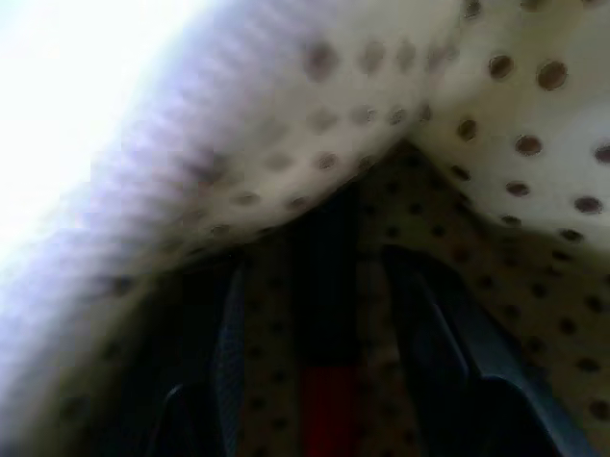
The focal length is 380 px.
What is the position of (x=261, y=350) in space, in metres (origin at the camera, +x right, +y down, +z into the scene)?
(-0.011, 0.032, 0.099)

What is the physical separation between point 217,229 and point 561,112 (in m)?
0.063

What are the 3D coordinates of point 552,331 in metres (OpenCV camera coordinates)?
(0.050, 0.021, 0.077)

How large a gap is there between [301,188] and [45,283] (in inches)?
1.82

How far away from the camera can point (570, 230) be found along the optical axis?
0.251 ft

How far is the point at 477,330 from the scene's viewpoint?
63 mm

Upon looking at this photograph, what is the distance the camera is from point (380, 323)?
0.315 ft

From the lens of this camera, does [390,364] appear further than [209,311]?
Yes

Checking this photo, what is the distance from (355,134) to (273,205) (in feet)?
0.068

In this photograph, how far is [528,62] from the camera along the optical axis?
6.1cm

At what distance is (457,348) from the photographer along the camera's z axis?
0.061 m

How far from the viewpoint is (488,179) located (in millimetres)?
78

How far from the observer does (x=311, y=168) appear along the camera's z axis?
7.0 cm

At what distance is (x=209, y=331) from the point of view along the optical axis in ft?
0.207

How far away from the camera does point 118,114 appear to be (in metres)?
0.055

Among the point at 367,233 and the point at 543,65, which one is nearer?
the point at 543,65

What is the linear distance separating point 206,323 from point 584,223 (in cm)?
7.3

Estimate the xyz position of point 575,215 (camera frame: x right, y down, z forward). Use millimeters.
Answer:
(52, -2, 72)

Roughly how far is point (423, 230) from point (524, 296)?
25 mm
